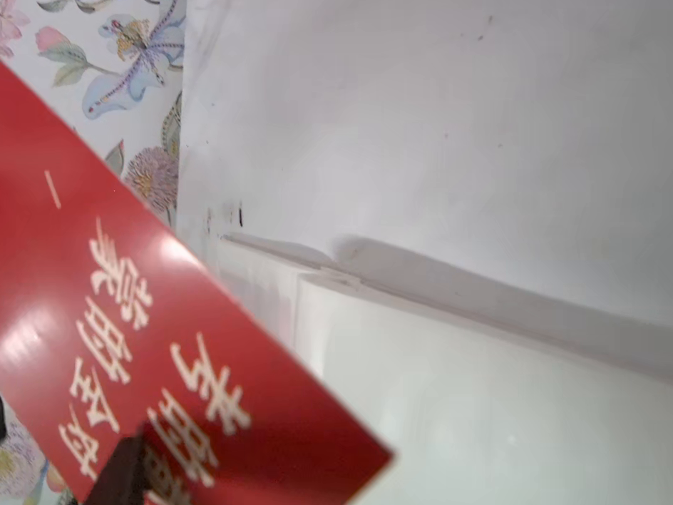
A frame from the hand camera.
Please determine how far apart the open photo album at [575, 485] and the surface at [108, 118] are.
63.8 cm
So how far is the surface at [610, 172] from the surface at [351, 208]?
10.7 cm
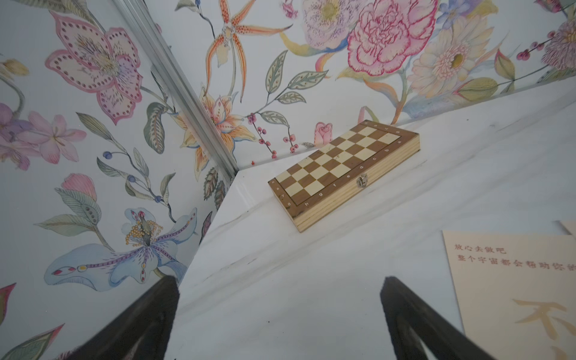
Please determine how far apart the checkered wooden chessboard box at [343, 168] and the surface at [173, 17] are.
44.9 cm
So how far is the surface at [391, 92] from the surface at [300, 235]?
35.0 cm
